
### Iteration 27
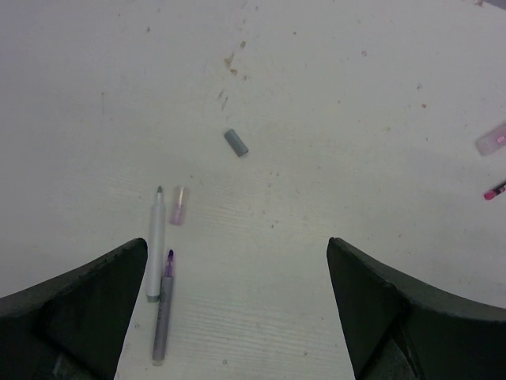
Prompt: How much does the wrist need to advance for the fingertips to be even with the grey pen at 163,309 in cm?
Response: 3.2

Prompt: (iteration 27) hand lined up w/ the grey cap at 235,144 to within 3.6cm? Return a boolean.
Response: false


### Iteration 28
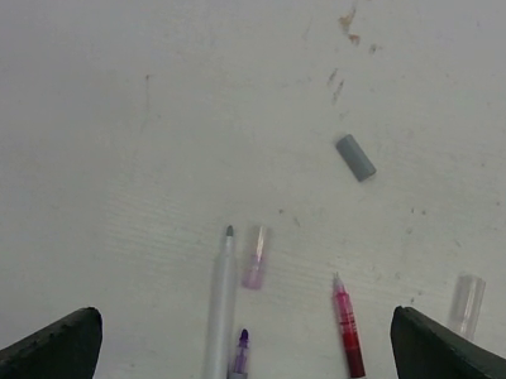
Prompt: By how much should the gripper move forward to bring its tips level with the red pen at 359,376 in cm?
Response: 5.5


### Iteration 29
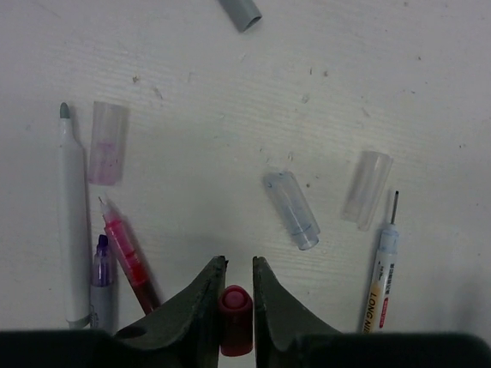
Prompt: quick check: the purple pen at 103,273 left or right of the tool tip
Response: left

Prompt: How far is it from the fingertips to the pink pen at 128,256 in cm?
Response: 6.2

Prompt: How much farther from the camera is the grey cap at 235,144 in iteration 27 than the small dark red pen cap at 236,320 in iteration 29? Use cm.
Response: 22.1


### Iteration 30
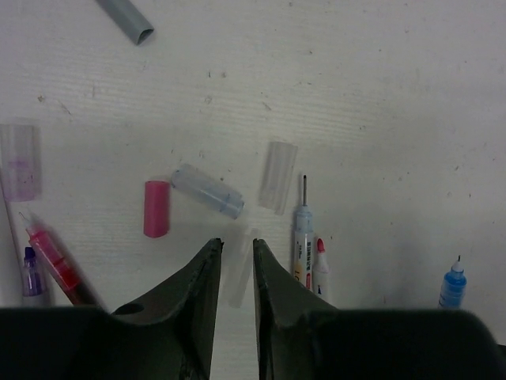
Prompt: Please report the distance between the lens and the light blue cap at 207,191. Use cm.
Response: 17.9

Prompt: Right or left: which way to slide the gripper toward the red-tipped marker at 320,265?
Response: right

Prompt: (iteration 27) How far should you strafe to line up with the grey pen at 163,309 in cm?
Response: 8.2 to the left

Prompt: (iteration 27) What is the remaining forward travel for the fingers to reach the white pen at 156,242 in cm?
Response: 8.5


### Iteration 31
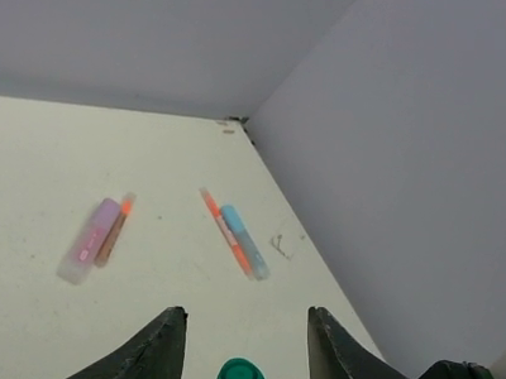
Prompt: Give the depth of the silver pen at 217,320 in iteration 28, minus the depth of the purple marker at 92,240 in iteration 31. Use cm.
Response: -22.4

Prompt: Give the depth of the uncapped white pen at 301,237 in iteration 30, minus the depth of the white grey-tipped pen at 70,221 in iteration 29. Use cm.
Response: 2.8

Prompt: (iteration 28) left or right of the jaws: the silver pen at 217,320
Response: left

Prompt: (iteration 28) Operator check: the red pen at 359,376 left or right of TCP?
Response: right

